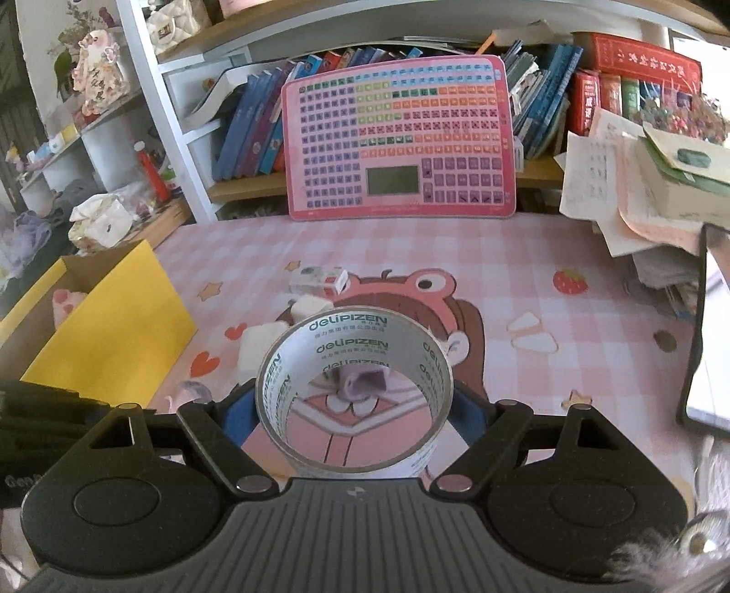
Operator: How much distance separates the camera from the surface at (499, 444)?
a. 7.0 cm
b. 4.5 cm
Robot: a.
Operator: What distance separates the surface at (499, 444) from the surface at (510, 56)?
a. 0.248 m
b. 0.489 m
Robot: b.
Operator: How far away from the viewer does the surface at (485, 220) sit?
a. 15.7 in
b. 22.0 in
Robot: a.
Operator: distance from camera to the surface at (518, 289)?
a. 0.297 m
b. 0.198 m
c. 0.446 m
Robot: a.
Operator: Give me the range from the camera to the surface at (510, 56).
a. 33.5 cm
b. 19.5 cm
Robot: a.
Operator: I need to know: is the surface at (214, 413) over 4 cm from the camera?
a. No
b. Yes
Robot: b.
